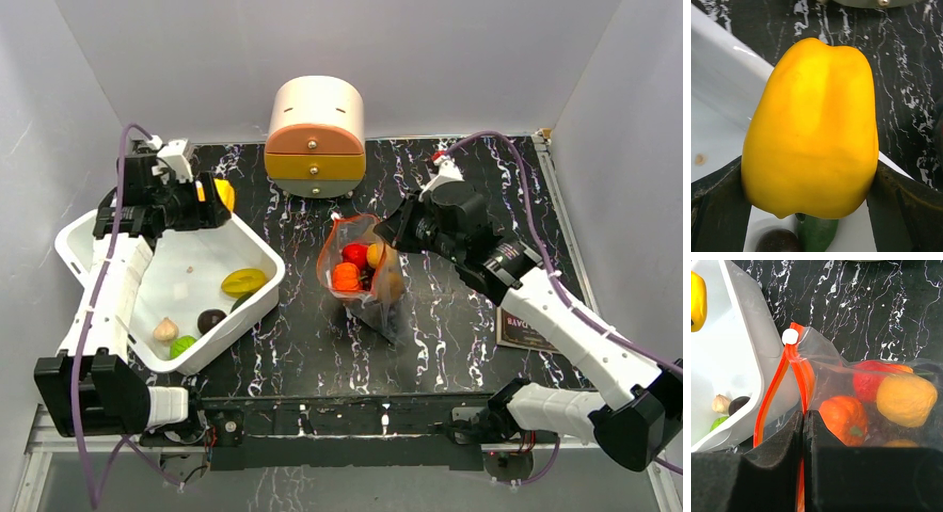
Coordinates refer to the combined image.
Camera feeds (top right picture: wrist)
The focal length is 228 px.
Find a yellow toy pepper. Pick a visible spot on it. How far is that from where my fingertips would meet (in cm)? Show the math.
Where the fingertips would meet: at (809, 157), depth ≈ 14.9 cm
Yellow toy pepper: at (812, 126), depth ≈ 9.9 cm
Ahead = object depth - fingertip depth = 9.9 - 14.9 = -5.0 cm
Right of the fingertips ≈ 0.2 cm
Down from the fingertips ≈ -2.0 cm
Straight-line distance = √(ahead² + right² + down²) = √((-5.0)² + 0.2² + (-2.0)²) = 5.4 cm
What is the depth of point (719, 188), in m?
0.087
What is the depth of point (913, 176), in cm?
41.4
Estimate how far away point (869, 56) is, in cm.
39.1
